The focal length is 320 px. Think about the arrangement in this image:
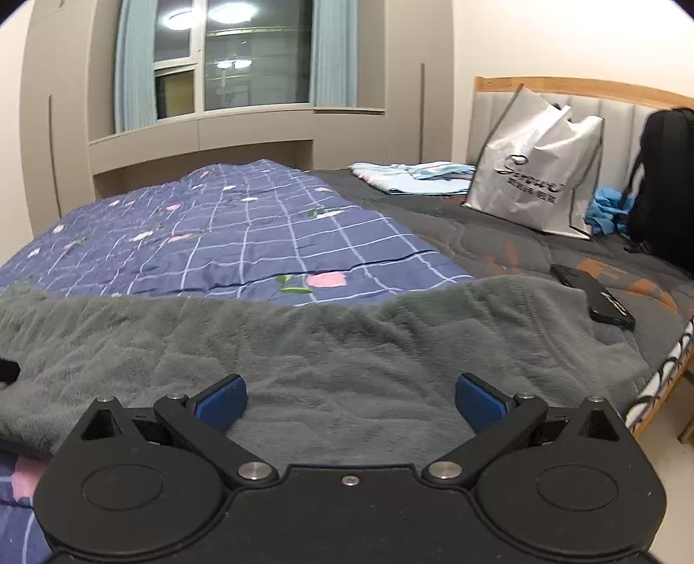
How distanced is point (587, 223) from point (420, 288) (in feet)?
2.069

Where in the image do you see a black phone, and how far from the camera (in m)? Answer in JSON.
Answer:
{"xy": [594, 299], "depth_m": 0.324}

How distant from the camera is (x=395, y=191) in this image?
0.893 m

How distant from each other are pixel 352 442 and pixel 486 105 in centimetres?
177.6

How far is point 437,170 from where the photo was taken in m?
1.079

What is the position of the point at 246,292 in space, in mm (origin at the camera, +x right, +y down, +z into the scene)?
(-98, -6, 290)

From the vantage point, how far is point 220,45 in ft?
5.810

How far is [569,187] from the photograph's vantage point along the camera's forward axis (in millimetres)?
558

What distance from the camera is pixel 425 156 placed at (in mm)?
2034

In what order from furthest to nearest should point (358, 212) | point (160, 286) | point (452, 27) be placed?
1. point (452, 27)
2. point (358, 212)
3. point (160, 286)

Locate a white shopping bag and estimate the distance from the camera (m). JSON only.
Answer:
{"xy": [538, 182], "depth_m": 0.570}

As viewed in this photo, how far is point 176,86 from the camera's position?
174.5 centimetres

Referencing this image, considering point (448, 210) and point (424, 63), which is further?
point (424, 63)

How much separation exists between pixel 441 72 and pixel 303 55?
3.705 feet

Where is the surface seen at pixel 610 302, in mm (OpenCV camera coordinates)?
(331, 5, 318)

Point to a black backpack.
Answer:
(663, 186)

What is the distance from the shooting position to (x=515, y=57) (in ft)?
4.125

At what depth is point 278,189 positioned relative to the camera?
75.0 centimetres

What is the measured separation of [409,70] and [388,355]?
218.0 cm

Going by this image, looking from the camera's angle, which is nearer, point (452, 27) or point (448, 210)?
point (448, 210)
